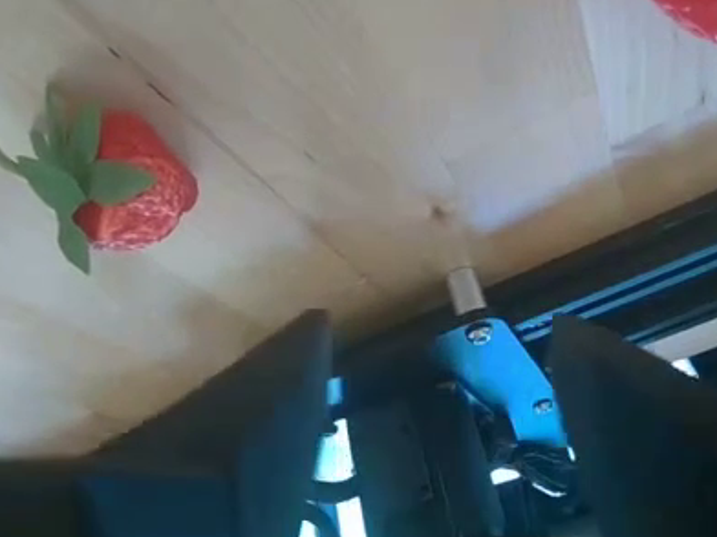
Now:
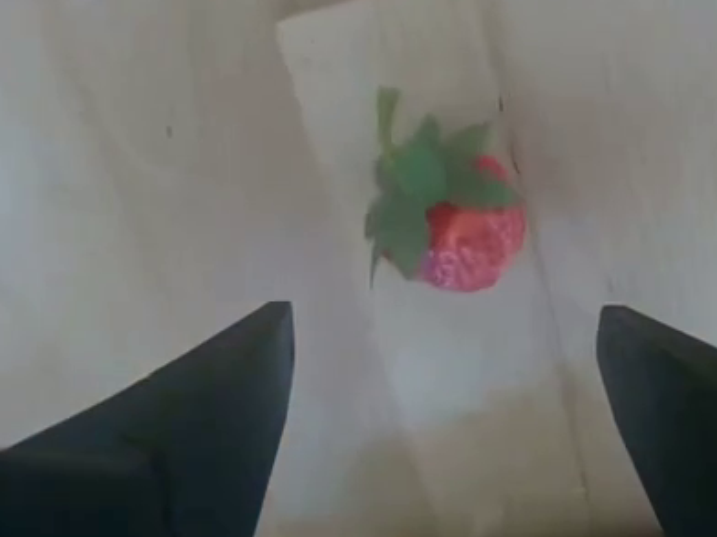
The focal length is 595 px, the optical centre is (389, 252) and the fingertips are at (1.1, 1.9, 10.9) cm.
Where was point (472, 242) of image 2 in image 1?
[129, 226]
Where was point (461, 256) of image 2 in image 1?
[127, 239]
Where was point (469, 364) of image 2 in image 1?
[223, 241]
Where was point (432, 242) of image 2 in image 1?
[91, 240]
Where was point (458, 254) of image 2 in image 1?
[122, 240]
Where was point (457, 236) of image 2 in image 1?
[110, 232]
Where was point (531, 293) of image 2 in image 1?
[244, 182]
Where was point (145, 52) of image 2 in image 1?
out of view
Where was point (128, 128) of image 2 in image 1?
out of view
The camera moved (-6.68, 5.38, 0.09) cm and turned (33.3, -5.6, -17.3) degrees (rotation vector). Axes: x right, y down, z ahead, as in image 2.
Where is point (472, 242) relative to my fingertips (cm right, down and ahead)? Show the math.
Match in image 1: (129, 226)
Lens distortion: small
Corrected for the turn = (129, 226) rotated by (-33.3, 5.6, 17.3) degrees = (136, 513)
Parallax in x = 136 - 472 = -336 px
Pixels from centre = 136 - 389 = -253 px
Depth = (focal length * move right - pixels from centre * move ahead) / parallax = (595 * (-6.68) - (-253) * 0.09) / (-336) = (-3974.6 - (-22.77)) / (-336) = -3951.83 / (-336) = 11.8 cm
Right of the camera = (x - centre x) * depth / focal length = (472 - 389) * 11.8 / 595 = 1.6 cm
Down from the camera = (y - centre y) * depth / focal length = (242 - 252) * 11.8 / 595 = -0.2 cm
Offset = (right, down, depth) - fingertips = (1.6, -0.2, 11.8) - (1.1, 1.9, 10.9) = (0.5, -2.1, 0.9) cm
Between the fingers? no
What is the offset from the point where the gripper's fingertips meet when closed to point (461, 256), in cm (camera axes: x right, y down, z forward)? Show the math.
Match in image 1: (127, 239)
Lens distortion: small
Corrected for the turn = (127, 239) rotated by (-33.3, 5.6, 17.3) degrees = (127, 527)
Parallax in x = 127 - 461 = -334 px
Pixels from centre = 127 - 389 = -262 px
Depth = (focal length * move right - pixels from centre * move ahead) / parallax = (595 * (-6.68) - (-262) * 0.09) / (-334) = (-3974.6 - (-23.58)) / (-334) = -3951.02 / (-334) = 11.8 cm
Right of the camera = (x - centre x) * depth / focal length = (461 - 389) * 11.8 / 595 = 1.4 cm
Down from the camera = (y - centre y) * depth / focal length = (256 - 252) * 11.8 / 595 = 0.1 cm
Offset = (right, down, depth) - fingertips = (1.4, 0.1, 11.8) - (1.1, 1.9, 10.9) = (0.3, -1.8, 0.9) cm
Between the fingers? maybe
